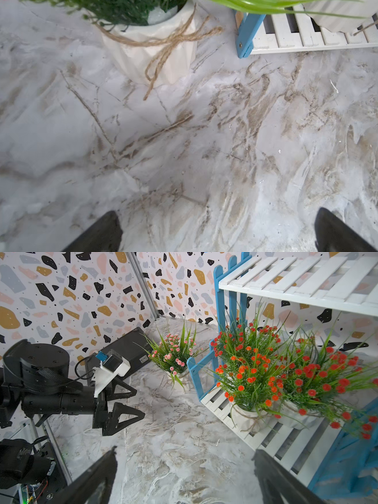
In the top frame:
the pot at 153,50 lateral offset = 4.9 cm to the left
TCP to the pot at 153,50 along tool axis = 8.8 cm
